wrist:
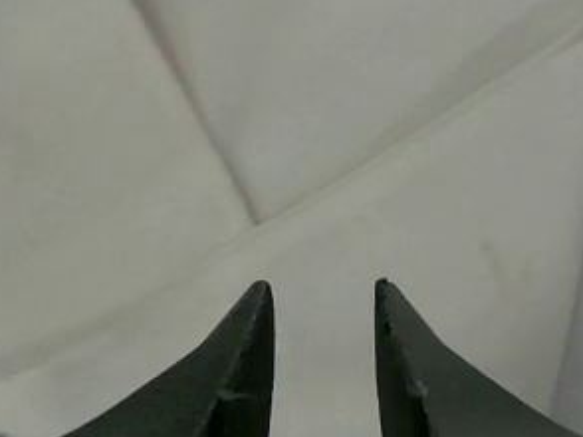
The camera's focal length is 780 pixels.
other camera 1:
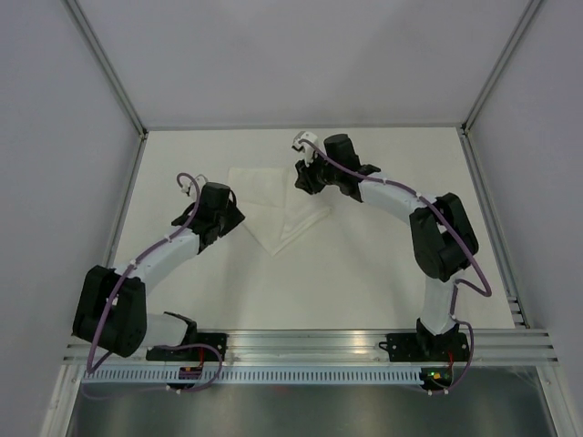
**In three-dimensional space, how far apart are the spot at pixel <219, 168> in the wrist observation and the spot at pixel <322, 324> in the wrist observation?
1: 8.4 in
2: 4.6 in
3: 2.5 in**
3: 2.5 in

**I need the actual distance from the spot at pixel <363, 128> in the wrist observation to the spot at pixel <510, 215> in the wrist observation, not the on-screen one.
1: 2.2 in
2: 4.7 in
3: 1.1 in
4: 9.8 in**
1: 2.2 in

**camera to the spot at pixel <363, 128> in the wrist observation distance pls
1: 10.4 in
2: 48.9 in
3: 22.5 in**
1: 10.4 in

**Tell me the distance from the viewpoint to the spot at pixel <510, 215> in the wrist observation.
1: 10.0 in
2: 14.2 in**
1: 10.0 in

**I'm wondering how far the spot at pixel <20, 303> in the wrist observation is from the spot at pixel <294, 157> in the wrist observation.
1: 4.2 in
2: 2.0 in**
1: 4.2 in

